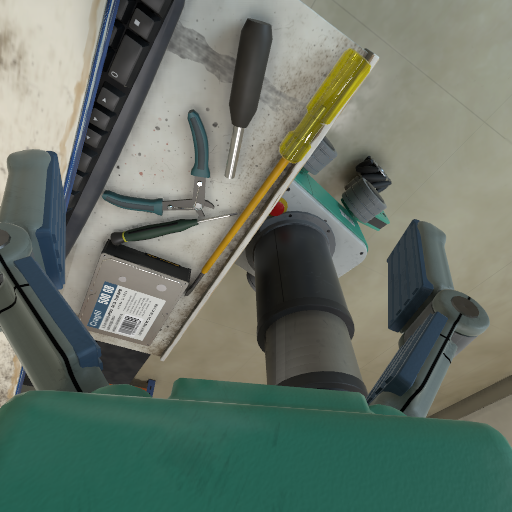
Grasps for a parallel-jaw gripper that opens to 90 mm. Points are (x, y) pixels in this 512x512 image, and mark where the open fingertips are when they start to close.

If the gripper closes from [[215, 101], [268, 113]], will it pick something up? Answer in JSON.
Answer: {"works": true}

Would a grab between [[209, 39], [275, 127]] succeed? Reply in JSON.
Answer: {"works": true}

